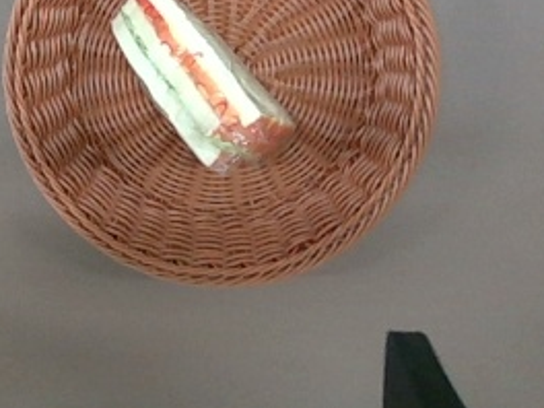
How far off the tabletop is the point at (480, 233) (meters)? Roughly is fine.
0.00 m
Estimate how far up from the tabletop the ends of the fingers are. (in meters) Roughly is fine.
0.43 m
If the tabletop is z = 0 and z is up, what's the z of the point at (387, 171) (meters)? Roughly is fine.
0.05 m
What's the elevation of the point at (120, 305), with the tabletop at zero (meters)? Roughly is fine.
0.00 m
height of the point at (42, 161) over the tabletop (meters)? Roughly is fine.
0.05 m
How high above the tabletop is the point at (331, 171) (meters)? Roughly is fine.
0.02 m
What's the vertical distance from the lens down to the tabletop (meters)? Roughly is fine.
0.59 m
